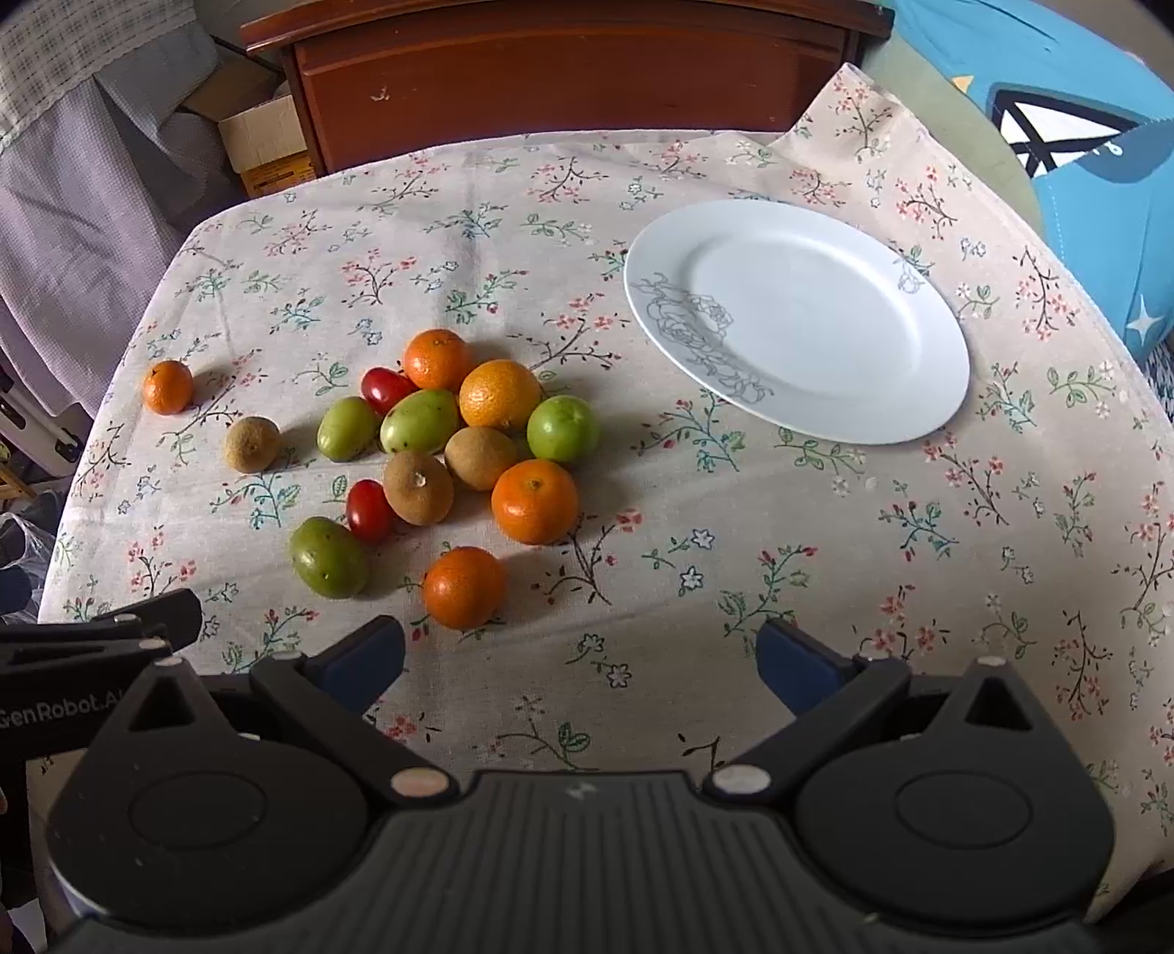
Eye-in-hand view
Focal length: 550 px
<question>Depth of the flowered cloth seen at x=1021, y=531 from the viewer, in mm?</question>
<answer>210</answer>
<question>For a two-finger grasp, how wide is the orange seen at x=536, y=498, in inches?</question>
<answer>1.3</answer>
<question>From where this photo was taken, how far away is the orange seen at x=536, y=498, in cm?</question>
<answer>19.8</answer>
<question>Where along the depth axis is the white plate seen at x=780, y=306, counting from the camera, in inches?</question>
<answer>11.0</answer>
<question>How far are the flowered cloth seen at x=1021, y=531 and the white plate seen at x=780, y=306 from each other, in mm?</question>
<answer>181</answer>
